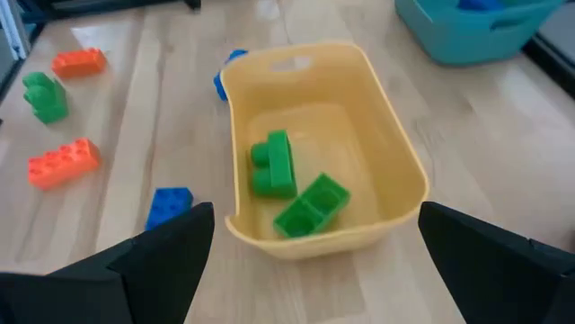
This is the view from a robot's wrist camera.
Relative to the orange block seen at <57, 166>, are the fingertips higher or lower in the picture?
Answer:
In the picture, the fingertips appear lower than the orange block seen at <57, 166>.
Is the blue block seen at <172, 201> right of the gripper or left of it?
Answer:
Left.
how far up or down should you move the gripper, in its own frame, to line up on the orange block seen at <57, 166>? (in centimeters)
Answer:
You'd move 5.2 cm down.
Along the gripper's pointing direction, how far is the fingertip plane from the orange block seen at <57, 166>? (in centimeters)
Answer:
About 18.2 cm, forward only.
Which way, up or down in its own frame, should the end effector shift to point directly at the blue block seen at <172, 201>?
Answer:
The gripper should go down.
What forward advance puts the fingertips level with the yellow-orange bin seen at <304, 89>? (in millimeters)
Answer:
228 mm ahead.
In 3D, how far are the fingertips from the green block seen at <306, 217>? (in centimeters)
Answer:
Around 13.6 cm, I'd say.
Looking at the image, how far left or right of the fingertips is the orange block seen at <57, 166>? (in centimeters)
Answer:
Looks like 25.3 cm to the left.
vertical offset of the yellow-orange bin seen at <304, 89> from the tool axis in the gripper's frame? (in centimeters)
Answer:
It's 2.0 cm up.
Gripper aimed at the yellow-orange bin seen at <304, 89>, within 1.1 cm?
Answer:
No.
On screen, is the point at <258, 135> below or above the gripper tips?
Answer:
The point at <258, 135> appears above the gripper tips in the picture.
